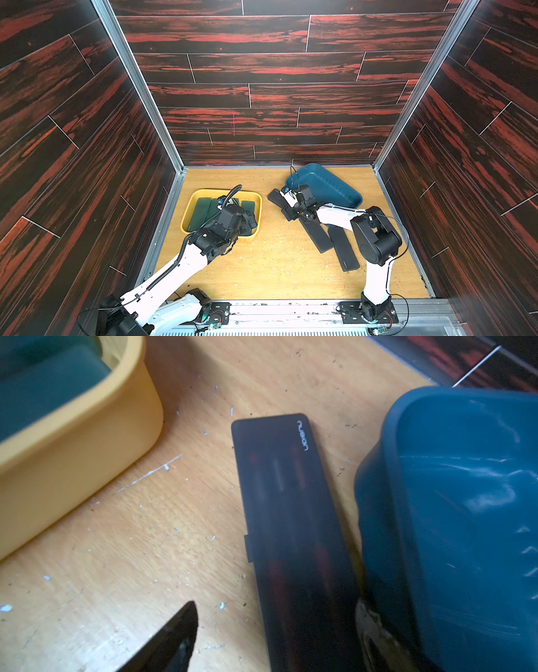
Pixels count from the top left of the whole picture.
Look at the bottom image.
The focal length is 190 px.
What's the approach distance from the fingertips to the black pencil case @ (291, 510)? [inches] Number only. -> 2.6
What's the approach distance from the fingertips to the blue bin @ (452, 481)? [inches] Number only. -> 4.4
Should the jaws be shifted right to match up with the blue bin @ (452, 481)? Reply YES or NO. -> YES.
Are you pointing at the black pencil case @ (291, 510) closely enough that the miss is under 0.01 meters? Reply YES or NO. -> NO.
